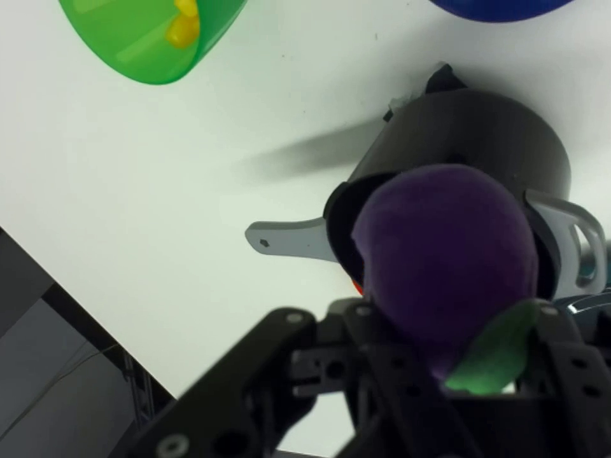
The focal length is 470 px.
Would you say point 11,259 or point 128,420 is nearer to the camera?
point 11,259

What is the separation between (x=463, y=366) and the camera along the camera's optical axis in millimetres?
123

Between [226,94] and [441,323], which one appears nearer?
[441,323]

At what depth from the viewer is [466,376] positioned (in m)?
0.123

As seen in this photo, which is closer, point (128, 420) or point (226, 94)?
point (226, 94)

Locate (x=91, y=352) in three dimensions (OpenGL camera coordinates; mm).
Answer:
(-1149, -668, -2589)

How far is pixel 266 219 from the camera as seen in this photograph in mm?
388

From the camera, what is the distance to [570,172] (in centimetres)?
25.7

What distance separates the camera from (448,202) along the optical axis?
13.2cm

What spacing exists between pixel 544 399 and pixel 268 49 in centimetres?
25.4

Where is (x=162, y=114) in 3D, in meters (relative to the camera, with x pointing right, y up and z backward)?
(-0.107, 0.087, -0.360)

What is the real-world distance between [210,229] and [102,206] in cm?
12.5

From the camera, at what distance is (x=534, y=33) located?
22.2cm

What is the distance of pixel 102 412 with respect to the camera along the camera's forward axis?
264.9 cm

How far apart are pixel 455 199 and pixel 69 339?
8.947ft

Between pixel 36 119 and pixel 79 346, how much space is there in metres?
2.411

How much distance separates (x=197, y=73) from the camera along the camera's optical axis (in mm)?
322
